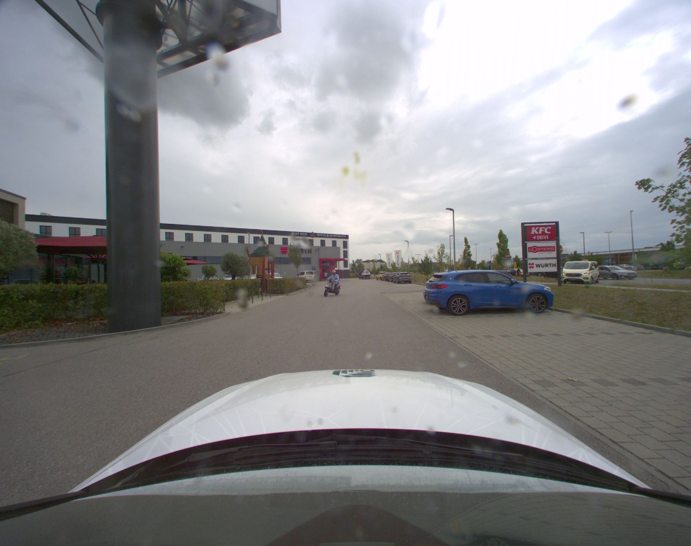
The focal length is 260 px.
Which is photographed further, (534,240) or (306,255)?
(306,255)

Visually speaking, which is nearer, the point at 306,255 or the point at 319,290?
the point at 319,290

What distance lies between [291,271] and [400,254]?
26.2 metres

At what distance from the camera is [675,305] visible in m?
11.1

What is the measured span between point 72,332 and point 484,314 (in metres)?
12.1

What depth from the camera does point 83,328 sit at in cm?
740

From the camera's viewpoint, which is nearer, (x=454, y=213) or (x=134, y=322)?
(x=134, y=322)

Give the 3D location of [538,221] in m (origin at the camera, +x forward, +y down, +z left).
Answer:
(17.59, -3.38, -12.84)

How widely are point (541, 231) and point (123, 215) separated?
22.0m

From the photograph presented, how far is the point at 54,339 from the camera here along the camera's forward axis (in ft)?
19.1

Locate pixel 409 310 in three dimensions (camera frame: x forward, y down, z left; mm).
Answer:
(10082, 1512, -2299)

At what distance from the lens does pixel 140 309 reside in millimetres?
7276

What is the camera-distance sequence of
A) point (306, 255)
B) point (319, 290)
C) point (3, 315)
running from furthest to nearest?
point (306, 255), point (319, 290), point (3, 315)

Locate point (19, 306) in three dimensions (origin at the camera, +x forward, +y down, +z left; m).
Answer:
(7.03, 0.94, 8.99)

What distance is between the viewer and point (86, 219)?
183 ft

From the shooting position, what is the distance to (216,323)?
769 centimetres

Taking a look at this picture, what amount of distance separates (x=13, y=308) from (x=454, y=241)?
831 inches

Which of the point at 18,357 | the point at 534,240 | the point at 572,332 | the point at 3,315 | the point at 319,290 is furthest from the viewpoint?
the point at 319,290

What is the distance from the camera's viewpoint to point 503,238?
3558 cm

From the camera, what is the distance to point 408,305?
11677mm

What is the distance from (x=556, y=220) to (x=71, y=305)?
25.1 metres

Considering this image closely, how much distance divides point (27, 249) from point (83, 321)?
2679 millimetres

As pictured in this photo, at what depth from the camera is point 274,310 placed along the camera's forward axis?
33.3 ft
